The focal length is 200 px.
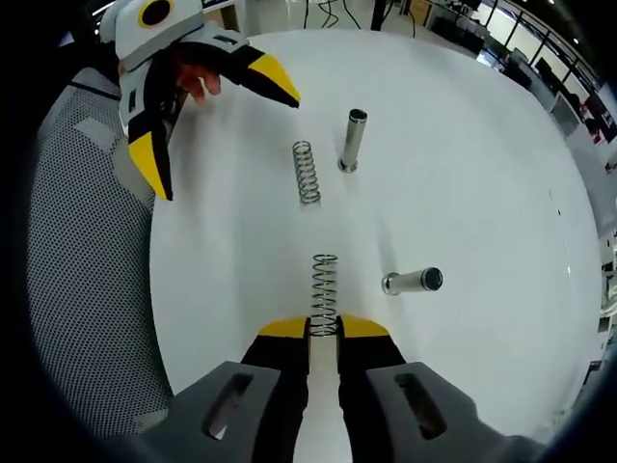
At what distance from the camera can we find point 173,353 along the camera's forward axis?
0.117 m

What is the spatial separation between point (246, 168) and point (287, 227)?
68 mm

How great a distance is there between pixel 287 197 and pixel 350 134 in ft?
0.225

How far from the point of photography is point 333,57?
23.7 centimetres

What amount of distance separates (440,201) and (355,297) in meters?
0.116

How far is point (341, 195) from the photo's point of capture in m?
0.161

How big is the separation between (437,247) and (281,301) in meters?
0.131

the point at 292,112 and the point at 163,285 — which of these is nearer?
the point at 163,285

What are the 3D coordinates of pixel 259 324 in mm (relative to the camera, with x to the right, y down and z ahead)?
(-40, 69, 130)

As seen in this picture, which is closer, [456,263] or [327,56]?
[456,263]

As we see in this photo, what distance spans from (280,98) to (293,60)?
203 millimetres

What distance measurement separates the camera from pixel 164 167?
0.331 feet

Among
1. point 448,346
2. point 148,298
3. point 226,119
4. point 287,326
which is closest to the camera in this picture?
point 287,326

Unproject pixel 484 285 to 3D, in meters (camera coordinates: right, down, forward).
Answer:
(0.157, 0.053, 0.137)

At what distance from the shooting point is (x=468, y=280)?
0.456ft

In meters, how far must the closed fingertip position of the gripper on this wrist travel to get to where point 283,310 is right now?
0.028

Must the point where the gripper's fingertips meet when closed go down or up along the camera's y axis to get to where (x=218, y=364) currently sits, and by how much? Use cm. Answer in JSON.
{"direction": "down", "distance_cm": 4.3}

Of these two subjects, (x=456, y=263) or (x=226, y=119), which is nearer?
(x=456, y=263)

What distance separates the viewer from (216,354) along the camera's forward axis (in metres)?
0.121

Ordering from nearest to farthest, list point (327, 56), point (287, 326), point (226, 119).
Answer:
point (287, 326) → point (226, 119) → point (327, 56)

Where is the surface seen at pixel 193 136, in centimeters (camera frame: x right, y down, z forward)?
(-13.9, -10.4, 18.3)

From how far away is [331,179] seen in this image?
165mm

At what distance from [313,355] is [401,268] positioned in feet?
0.298

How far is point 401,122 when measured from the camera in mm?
191

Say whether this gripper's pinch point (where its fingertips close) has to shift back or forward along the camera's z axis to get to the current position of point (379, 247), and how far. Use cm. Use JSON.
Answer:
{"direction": "forward", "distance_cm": 2.3}

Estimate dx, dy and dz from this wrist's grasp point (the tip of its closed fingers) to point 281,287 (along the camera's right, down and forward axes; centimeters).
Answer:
(-2.8, -2.0, 1.3)

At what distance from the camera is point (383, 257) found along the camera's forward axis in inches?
5.74
